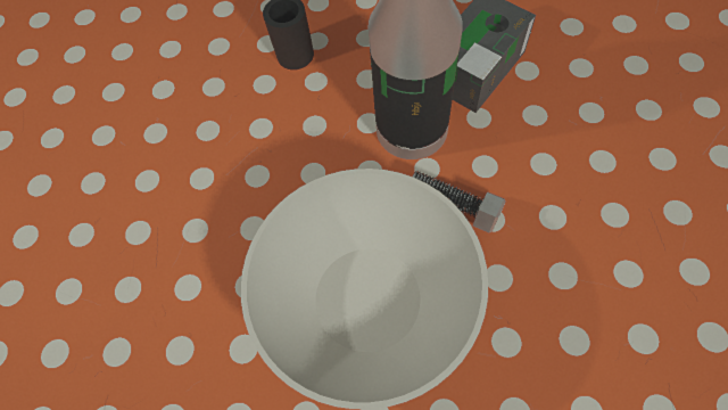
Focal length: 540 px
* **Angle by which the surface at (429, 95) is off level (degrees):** 90
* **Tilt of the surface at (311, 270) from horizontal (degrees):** 48
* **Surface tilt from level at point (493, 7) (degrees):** 0
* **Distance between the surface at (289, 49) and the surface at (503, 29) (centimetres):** 16.8
